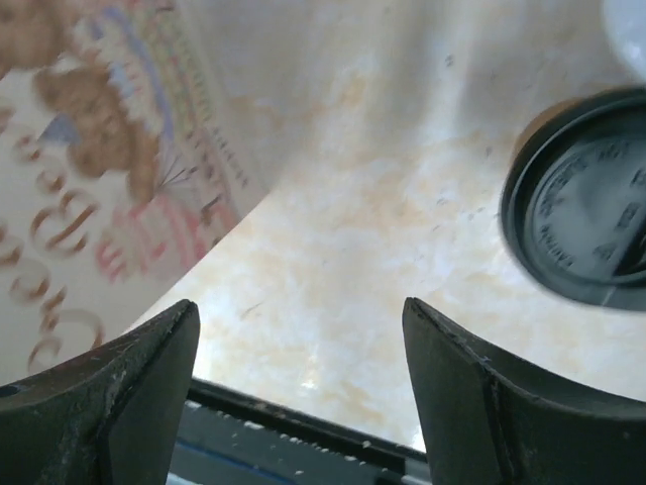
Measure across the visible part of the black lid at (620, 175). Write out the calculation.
True span ≈ 8.3 cm
Edges: (620, 91), (620, 308)
Span in the image = 308 - 91 = 217 px
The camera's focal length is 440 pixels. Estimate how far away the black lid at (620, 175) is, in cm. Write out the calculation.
Distance = focal length × true span / span in the image = 440 × 8.3 / 217 = 16.8 cm
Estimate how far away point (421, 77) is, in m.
0.252
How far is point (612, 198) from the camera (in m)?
0.157
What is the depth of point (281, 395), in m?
0.391
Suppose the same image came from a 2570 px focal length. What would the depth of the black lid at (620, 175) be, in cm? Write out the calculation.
Distance = focal length × true span / span in the image = 2570 × 8.3 / 217 = 98.3 cm
